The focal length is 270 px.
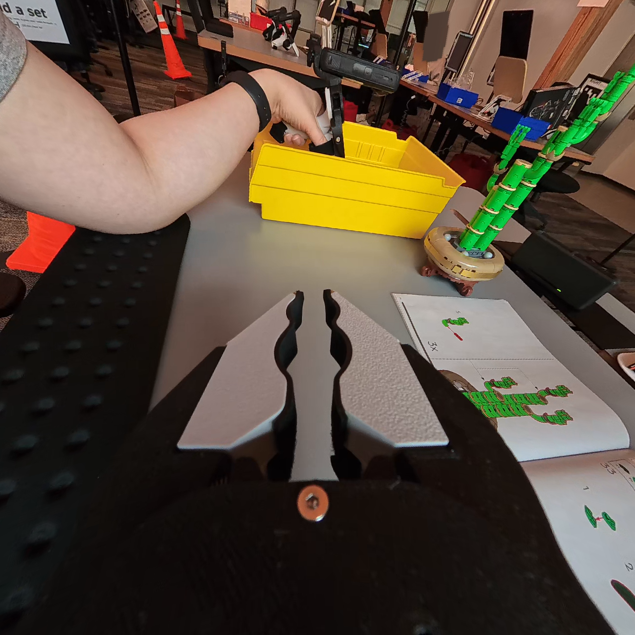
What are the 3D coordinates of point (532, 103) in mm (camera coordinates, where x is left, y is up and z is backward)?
(-1301, 1295, -1613)

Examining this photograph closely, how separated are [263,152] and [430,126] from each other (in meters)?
4.29

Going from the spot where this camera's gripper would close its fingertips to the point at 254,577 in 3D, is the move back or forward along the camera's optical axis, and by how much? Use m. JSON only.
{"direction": "back", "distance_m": 0.112}

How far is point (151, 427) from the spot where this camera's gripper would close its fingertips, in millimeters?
103

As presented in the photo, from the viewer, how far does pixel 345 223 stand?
408mm

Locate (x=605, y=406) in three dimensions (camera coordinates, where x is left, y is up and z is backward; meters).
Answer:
(-0.285, -0.089, -0.264)

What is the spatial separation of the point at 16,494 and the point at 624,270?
3847 mm

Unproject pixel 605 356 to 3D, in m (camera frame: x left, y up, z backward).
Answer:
(-0.369, -0.050, -0.342)

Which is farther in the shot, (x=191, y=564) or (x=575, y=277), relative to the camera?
(x=575, y=277)

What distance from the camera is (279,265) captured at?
325 mm

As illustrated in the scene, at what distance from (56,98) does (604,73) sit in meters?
7.26

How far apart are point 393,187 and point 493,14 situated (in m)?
7.79

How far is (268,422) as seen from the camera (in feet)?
0.23

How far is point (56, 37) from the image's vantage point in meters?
0.48

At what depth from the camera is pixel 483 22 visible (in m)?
4.97

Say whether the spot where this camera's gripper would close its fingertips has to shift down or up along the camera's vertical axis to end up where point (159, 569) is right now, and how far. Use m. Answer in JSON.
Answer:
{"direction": "down", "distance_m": 0.053}

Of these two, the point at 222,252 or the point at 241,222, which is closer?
the point at 222,252

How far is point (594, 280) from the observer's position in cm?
37.3

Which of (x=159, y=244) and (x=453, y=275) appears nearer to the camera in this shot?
(x=159, y=244)

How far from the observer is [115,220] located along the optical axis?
24.9 cm

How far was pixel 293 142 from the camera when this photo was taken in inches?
16.71

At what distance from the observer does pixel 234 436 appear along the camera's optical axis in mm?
66

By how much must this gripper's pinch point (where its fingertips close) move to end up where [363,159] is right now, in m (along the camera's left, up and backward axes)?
(-0.092, 0.294, -0.367)

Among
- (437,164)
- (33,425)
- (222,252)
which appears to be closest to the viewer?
(33,425)

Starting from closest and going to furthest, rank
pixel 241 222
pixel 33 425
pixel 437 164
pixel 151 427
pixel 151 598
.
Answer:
pixel 151 598
pixel 151 427
pixel 33 425
pixel 241 222
pixel 437 164

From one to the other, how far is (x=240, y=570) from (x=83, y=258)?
0.969 ft
